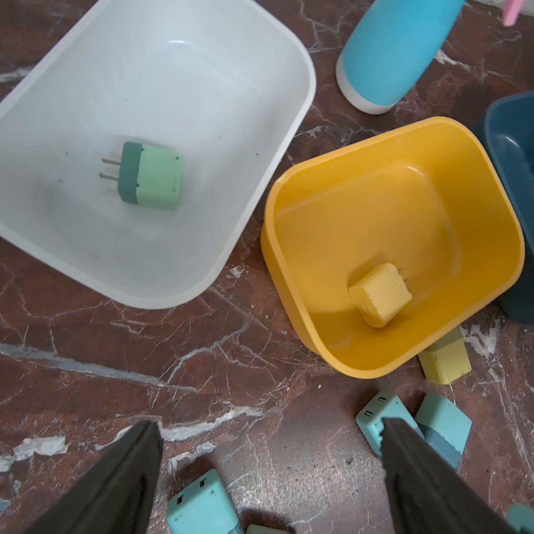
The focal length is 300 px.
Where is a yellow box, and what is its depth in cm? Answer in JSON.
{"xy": [444, 360], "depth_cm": 28.6}
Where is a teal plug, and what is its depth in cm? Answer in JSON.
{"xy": [147, 180], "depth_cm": 23.3}
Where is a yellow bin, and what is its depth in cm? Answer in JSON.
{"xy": [402, 199], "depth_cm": 33.4}
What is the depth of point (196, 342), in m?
0.250
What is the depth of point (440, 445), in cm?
26.8
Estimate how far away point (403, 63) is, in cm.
28.7
